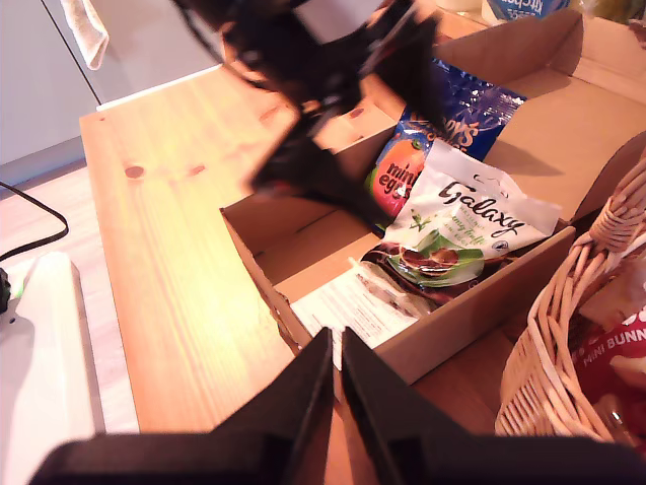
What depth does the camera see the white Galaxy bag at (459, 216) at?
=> Estimated at 0.367 m.
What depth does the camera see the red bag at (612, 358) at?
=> Estimated at 0.237 m.
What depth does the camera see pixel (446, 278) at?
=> Estimated at 0.352 m.
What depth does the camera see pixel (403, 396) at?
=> Estimated at 0.090 m.
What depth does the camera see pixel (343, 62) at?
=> Estimated at 0.259 m.
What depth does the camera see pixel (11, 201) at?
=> Estimated at 2.059 m.
